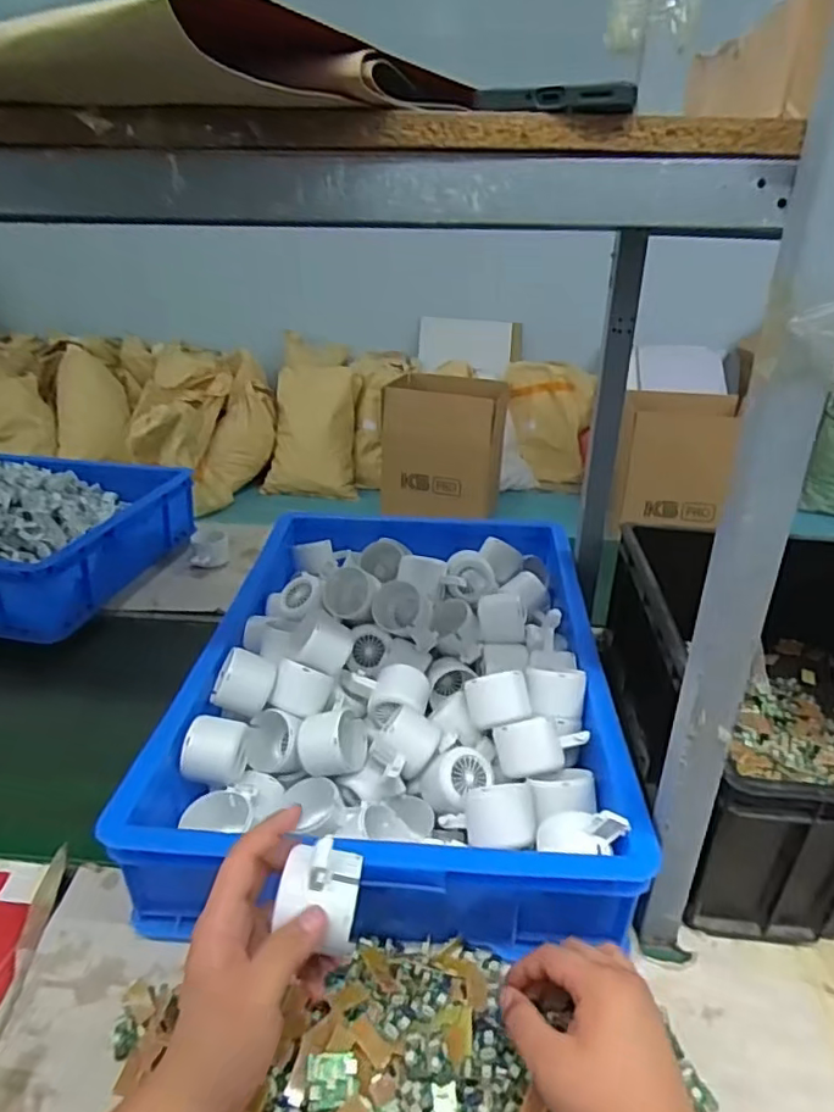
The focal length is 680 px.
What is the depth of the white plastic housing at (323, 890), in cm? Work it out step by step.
Endpoints: (327, 836), (327, 956)
Physical span: about 7.3 cm
Span in the image = 956 - 836 = 120 px
Depth = focal length * physical span / span in the image = 680 * 7.3 / 120 = 41.4 cm
